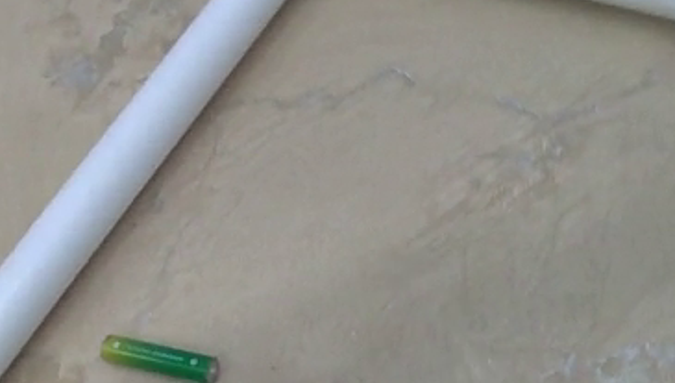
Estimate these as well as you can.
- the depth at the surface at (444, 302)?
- 28.0 centimetres
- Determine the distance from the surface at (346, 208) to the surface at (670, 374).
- 12.0 centimetres
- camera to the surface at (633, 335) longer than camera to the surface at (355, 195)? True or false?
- false
